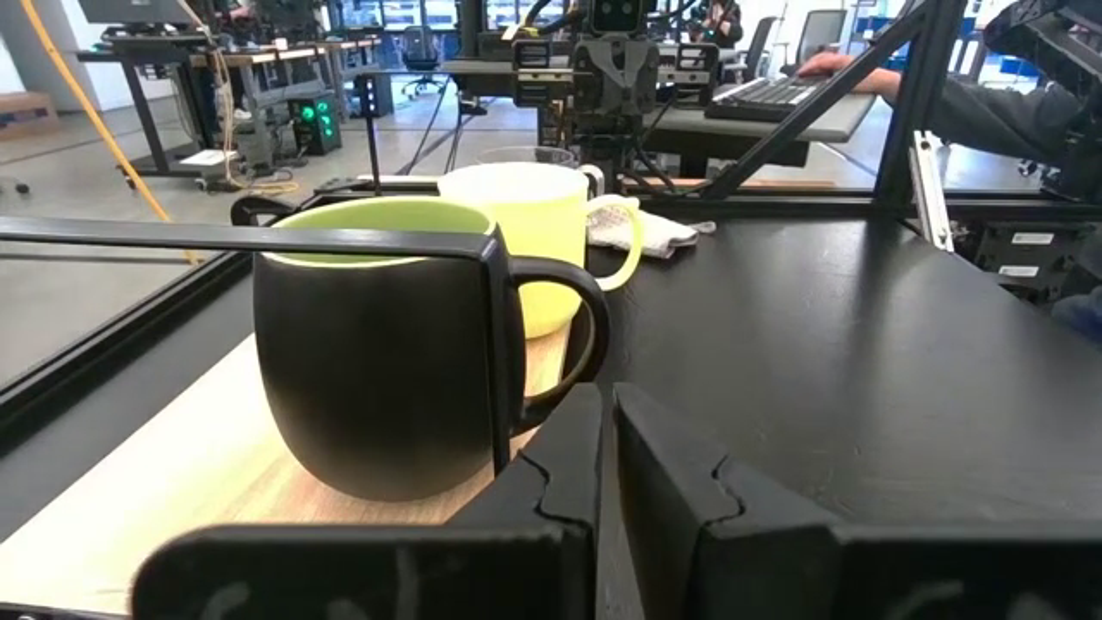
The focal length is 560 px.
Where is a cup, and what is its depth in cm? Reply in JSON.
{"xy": [388, 369], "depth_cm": 19.4}
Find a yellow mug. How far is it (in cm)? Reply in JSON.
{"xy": [534, 195], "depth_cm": 32.9}
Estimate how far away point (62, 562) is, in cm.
21.8
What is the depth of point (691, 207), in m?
0.73
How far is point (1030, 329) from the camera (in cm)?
45.2
